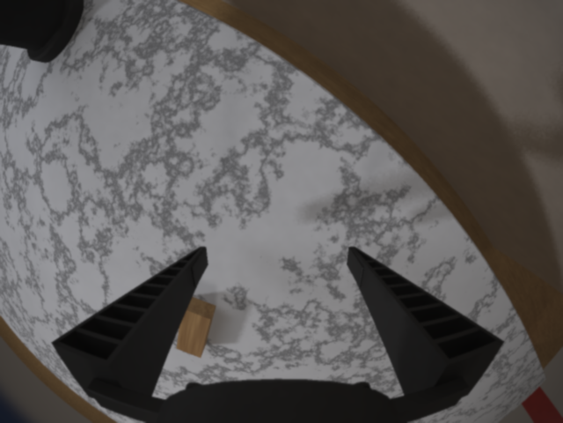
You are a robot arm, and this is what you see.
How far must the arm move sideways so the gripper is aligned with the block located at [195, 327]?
Left 0.074 metres.
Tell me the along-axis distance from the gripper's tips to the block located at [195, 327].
0.018 metres.
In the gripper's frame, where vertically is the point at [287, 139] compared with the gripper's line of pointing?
Up 0.073 metres.
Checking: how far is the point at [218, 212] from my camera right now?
0.184 metres.
